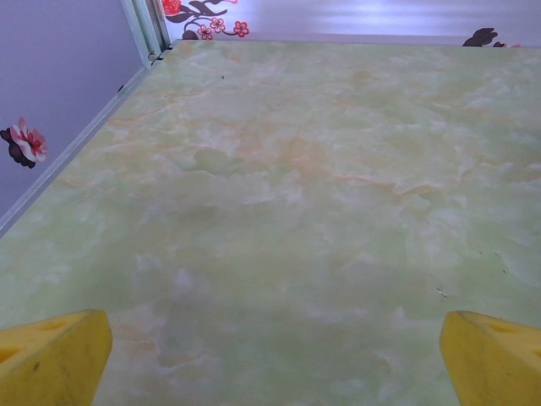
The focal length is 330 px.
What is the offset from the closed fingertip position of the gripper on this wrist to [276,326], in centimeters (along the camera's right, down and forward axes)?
(0.2, 3.2, 6.9)

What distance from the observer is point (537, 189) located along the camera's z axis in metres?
0.211

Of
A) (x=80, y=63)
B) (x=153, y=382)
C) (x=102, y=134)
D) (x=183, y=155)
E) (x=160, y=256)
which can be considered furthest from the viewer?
(x=80, y=63)

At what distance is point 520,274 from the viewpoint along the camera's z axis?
0.569ft

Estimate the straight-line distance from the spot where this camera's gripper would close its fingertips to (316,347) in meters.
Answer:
0.075

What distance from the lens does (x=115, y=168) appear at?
0.254 metres

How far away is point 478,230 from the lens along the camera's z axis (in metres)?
0.194

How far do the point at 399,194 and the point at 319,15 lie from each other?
28.0 centimetres

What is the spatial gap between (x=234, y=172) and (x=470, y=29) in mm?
331

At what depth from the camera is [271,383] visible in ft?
0.484

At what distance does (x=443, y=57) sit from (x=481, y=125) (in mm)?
115

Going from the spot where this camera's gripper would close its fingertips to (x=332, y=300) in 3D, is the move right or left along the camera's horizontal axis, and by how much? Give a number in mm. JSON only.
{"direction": "right", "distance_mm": 31}

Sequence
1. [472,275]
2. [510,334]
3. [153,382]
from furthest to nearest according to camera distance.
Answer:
[472,275]
[153,382]
[510,334]

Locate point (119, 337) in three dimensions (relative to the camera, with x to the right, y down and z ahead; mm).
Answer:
(-76, 68, 166)

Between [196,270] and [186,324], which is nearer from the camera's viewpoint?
[186,324]

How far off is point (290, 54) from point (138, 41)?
21.2 cm

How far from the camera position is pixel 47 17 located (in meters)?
0.307

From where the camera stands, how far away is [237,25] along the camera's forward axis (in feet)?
1.384

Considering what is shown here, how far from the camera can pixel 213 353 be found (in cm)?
15.8

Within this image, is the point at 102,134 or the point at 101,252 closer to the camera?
the point at 101,252

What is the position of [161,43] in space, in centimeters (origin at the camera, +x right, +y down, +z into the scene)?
(-14.5, -21.3, 44.1)

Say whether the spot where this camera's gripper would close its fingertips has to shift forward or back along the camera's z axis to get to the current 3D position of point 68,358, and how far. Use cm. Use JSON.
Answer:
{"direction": "back", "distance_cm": 1.8}

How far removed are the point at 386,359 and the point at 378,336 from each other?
0.036 feet

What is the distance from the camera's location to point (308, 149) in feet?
0.829

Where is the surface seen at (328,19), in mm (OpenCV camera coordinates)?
(69, -218, 393)

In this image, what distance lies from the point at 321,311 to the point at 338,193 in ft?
0.273

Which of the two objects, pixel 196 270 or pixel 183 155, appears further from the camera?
pixel 183 155
